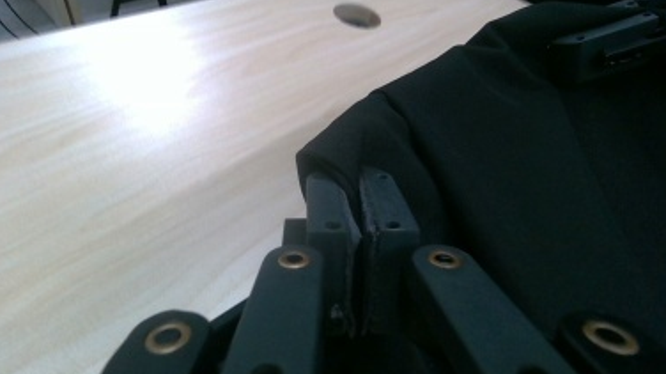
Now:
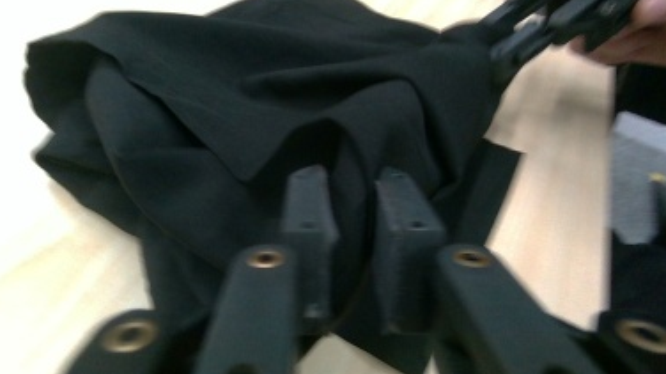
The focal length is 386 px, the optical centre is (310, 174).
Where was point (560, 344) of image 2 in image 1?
on the gripper
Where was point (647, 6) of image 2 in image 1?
out of view
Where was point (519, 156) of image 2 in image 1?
out of view
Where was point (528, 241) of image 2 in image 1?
out of view
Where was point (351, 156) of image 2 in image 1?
moved
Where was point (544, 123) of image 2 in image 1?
out of view
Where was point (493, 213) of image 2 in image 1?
out of view
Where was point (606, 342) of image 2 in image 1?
on the gripper
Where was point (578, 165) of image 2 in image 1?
out of view
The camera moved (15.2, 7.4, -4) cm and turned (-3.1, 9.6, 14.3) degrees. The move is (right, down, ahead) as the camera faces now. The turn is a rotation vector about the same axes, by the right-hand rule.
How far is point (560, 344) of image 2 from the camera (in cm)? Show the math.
In image 1: it moves with the camera, so can't triangulate
Estimated depth ~ 5.0 cm
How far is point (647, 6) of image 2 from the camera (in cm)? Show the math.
In image 1: out of view, so can't triangulate
Estimated depth ~ 21.8 cm
